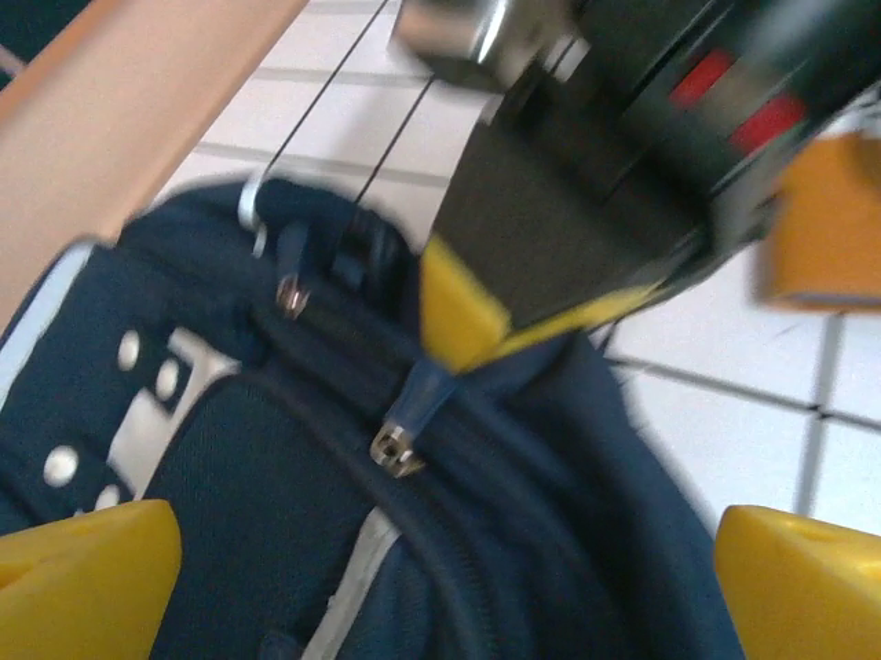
which direction should the robot hand go, and how much, to face the large navy-blue fabric backpack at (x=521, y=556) straight on
Measure in mm.
27 mm right and 83 mm down
Tell me how far the end effector's fingertips are from the orange book. Measure in mm.
273 mm
Advance the TCP 28 mm along its approach direction: would it remain short of the large navy-blue fabric backpack? Return a boolean.
true
